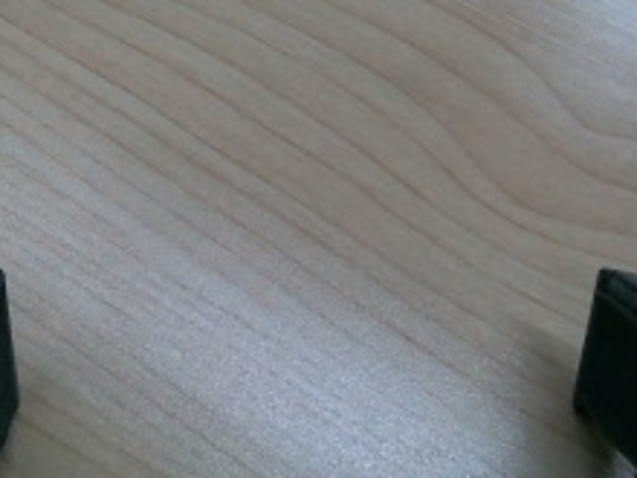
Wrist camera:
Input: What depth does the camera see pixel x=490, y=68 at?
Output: 5.5 in
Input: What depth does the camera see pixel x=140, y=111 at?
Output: 4.9 in
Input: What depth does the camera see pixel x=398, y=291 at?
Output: 4.4 in
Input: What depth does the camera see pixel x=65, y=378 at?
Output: 3.8 in
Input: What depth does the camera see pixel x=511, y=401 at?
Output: 4.1 in
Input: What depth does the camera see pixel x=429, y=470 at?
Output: 3.8 in
